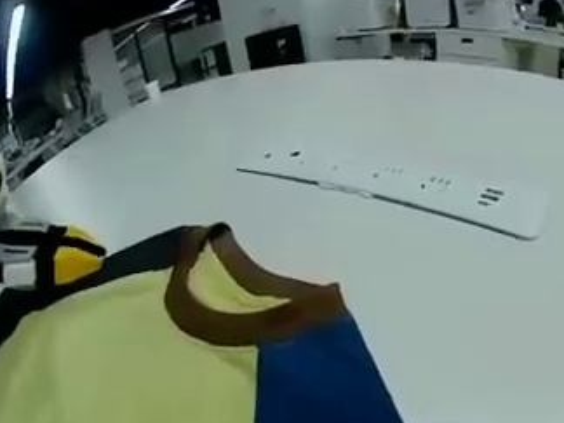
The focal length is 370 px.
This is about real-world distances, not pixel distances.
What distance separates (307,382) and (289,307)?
46mm

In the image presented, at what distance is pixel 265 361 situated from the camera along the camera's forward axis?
158 millimetres

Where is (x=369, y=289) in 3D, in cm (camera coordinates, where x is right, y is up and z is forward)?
(4.7, -4.2, 18.9)

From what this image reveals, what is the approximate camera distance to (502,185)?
249 mm

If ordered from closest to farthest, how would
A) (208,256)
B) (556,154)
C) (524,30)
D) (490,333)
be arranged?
(490,333), (208,256), (556,154), (524,30)

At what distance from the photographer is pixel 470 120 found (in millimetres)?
388

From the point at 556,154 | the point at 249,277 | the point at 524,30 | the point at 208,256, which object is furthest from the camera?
the point at 524,30

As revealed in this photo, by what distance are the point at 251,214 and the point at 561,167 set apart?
0.894ft

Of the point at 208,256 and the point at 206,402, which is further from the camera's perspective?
the point at 208,256

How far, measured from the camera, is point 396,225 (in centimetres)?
23.4

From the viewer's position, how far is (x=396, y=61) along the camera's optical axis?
0.827m

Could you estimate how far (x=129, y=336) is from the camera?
212 millimetres

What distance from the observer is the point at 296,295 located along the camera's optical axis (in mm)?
188

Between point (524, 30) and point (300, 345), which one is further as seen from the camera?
point (524, 30)

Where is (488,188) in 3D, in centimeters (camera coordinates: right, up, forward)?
(15.3, 2.4, 24.9)

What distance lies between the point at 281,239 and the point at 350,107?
0.326 meters

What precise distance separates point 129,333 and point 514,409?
0.220m

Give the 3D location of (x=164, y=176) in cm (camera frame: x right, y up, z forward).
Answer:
(-15.5, 5.2, 46.5)

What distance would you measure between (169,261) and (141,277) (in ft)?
0.092

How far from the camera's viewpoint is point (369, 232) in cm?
23.4

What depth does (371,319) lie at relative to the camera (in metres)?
0.170

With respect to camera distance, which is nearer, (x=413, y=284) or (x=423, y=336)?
(x=423, y=336)

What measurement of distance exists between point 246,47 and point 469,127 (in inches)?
97.66
